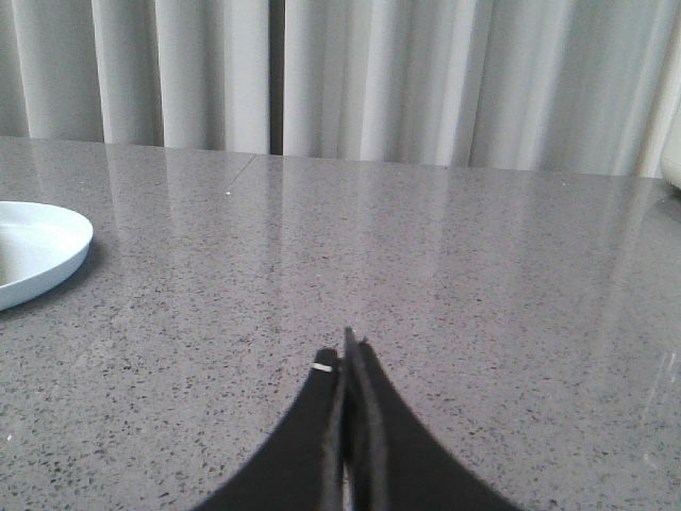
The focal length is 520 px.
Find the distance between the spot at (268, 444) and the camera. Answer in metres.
0.077 metres
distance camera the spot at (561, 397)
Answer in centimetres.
27.6 centimetres
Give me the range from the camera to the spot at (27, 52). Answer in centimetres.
71.8 centimetres
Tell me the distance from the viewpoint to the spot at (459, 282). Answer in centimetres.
39.6 centimetres
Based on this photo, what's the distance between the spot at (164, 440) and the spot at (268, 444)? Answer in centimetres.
17.8 centimetres
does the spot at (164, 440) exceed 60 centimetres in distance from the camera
no
